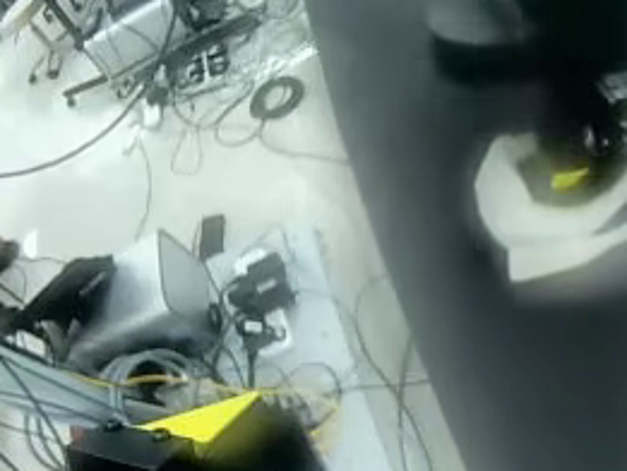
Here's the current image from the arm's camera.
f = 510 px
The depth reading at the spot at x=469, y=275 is 1.3 feet.
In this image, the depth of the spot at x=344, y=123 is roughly 1.8 feet.
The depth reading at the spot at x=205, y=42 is 6.5 feet.
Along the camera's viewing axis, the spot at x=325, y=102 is 5.3 feet out.
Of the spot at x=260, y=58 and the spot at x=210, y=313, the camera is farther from the spot at x=260, y=58.
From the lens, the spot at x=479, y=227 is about 1.4 feet away.
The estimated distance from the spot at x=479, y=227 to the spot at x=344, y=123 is 0.6 feet.
